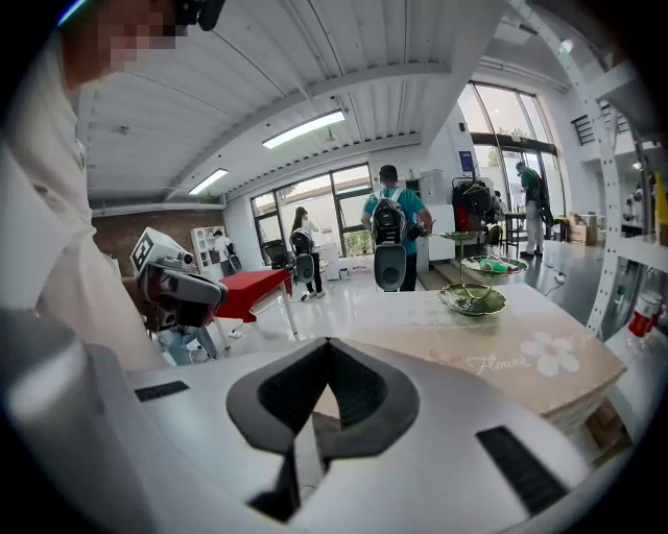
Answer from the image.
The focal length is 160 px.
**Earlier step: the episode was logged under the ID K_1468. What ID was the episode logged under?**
The episode was logged under the ID K_1468.

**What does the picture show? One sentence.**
A gripper with dark jaws faces a bright indoor workspace with several people, tables, large windows and a tiered green tray on a box with a flower design.

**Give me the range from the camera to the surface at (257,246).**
Estimated at 4.51 m.

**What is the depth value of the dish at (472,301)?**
The dish at (472,301) sits about 0.45 m away.

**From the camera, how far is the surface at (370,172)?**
3.20 m or so.

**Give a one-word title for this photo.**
Workshop

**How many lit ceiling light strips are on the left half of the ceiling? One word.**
Two

